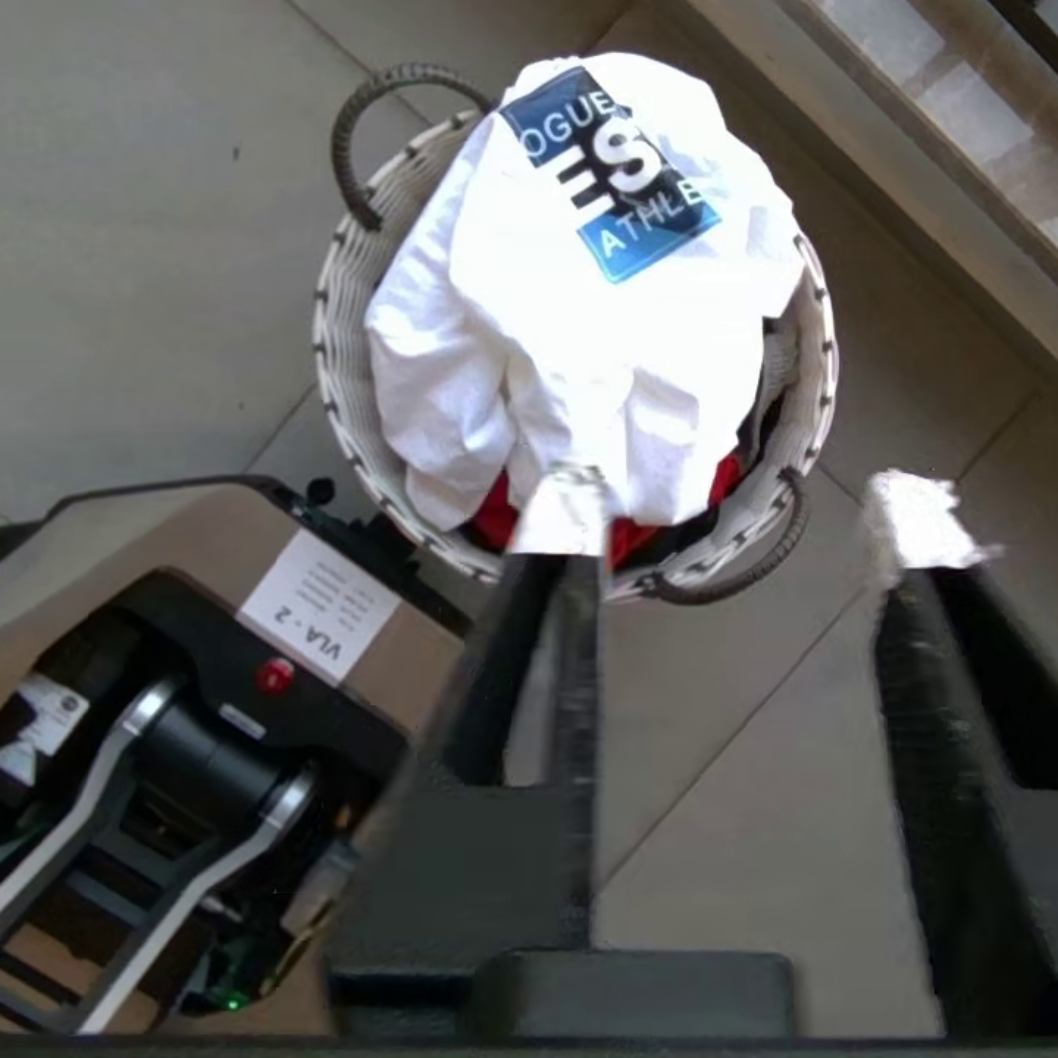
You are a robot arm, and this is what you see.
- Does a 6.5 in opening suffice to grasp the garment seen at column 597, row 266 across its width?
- no
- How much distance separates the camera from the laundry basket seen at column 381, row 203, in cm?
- 65.7 cm.
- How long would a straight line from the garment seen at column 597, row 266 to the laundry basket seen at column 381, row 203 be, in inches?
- About 6.8 in apart.
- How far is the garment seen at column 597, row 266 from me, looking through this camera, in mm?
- About 605 mm.
